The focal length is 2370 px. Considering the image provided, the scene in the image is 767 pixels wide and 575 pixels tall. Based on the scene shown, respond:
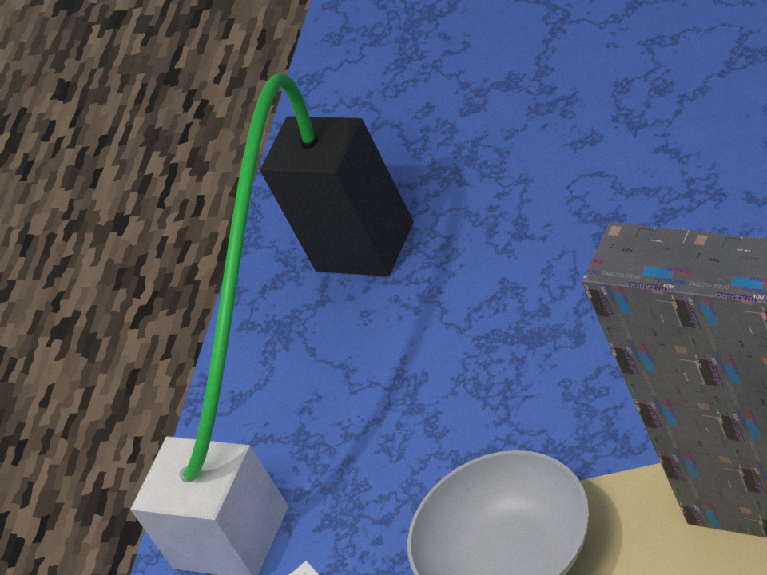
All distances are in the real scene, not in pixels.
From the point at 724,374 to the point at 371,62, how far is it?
30.16 inches

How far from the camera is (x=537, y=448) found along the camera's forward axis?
1905 millimetres

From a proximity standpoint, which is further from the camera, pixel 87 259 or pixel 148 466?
pixel 87 259

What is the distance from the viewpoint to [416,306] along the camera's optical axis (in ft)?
6.74

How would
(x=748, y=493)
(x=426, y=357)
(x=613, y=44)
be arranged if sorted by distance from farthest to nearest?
(x=613, y=44) → (x=426, y=357) → (x=748, y=493)

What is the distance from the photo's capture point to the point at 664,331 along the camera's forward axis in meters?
1.61

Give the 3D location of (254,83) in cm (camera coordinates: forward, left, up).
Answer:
(365.9, 19.9, 31.6)

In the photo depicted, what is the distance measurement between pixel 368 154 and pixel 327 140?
0.138 feet

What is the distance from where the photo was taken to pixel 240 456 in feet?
6.19

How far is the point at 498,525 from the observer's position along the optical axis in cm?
185.9

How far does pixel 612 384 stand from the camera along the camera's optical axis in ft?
6.30

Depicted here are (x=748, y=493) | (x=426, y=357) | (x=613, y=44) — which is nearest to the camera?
(x=748, y=493)

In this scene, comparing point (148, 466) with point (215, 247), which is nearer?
point (148, 466)

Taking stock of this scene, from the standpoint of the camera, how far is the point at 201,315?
336.0 cm

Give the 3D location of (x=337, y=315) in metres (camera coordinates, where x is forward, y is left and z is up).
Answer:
(2.082, 0.040, -0.024)

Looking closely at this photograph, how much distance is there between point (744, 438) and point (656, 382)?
75mm

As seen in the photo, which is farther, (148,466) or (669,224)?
(148,466)

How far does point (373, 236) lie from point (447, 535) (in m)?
0.32

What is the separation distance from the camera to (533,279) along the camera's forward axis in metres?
2.03

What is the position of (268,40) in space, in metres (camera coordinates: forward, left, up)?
(3.716, 0.180, 0.388)

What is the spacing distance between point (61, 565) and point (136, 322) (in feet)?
1.37

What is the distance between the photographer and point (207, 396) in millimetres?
1834

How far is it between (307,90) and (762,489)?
756 millimetres
